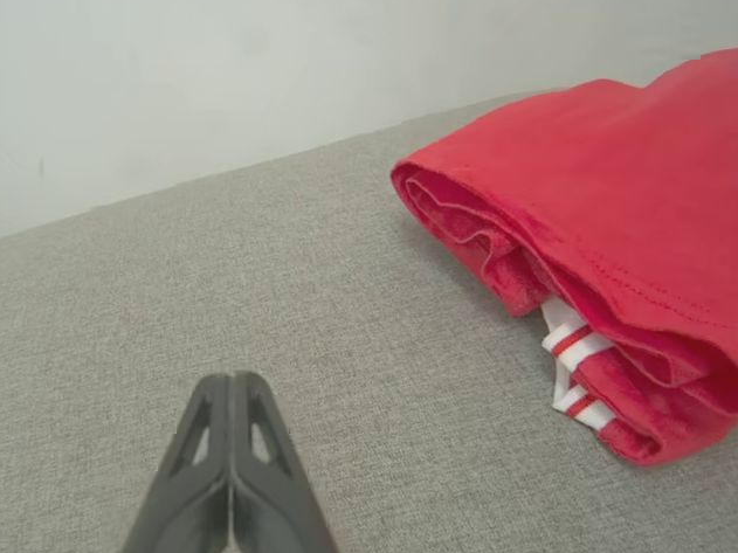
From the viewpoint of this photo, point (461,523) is 17.4 cm away.
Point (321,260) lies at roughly 29.6 cm from the camera.
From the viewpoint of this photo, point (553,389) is 21.6 cm away.
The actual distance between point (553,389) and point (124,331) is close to 18.7 cm.
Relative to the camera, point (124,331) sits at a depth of 26.0 cm.
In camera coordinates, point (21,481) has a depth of 18.8 cm.
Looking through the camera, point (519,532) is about 17.2 cm away.
